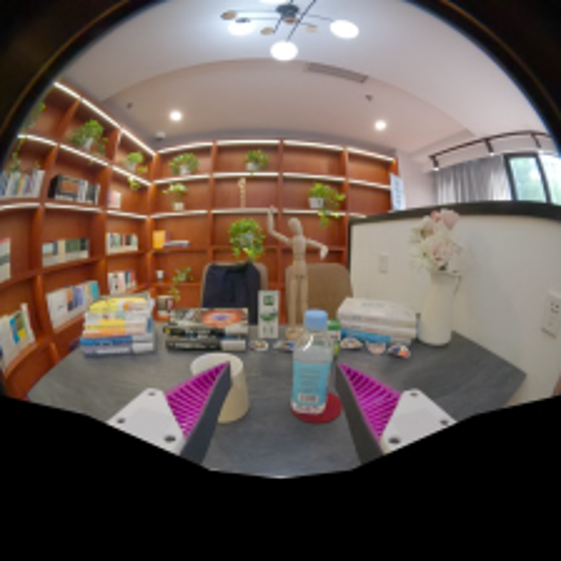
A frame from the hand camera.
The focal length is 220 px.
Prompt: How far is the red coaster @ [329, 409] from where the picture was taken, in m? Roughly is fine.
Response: 0.31m

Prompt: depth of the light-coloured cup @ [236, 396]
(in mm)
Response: 283mm

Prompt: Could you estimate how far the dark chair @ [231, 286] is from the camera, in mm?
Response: 1165mm

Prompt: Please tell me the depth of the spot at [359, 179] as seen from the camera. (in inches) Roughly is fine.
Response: 102in

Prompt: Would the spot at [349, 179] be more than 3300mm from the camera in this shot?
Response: no

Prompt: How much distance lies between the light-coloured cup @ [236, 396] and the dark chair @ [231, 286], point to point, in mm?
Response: 916mm

